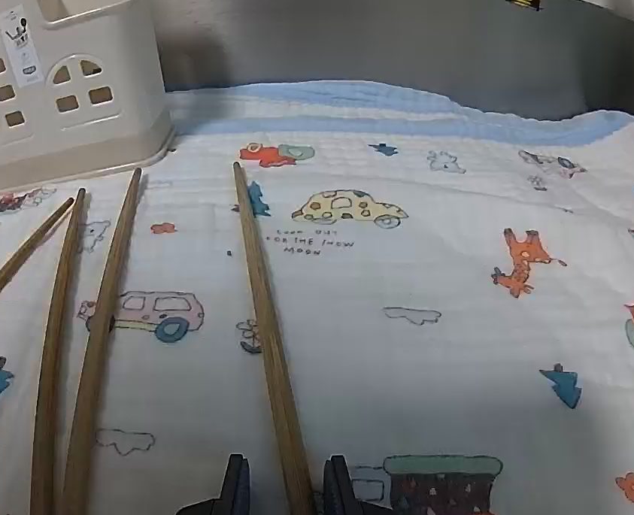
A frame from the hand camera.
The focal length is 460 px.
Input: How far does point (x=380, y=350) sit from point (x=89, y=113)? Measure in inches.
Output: ~8.7 inches
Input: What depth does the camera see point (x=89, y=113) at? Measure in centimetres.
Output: About 24.9 centimetres from the camera.
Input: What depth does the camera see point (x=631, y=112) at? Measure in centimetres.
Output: 34.6 centimetres.
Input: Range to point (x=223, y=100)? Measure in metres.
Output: Maybe 0.345 metres.
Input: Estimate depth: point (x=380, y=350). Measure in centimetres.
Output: Approximately 15.6 centimetres.
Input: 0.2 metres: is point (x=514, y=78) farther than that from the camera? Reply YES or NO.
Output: YES
